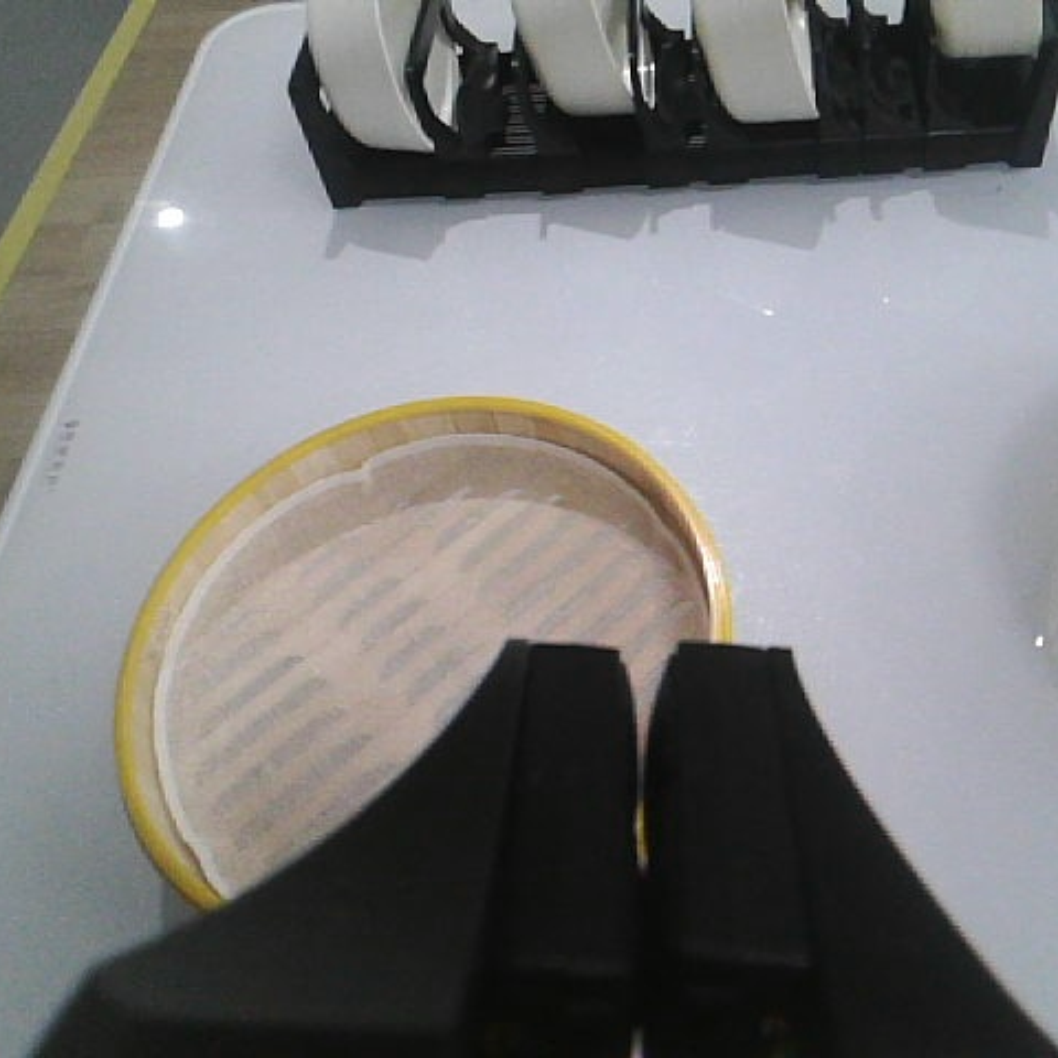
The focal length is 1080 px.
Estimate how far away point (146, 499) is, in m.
0.519
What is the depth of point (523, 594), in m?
0.440
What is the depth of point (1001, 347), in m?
0.525
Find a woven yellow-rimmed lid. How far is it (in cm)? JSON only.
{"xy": [322, 622], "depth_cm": 43.8}
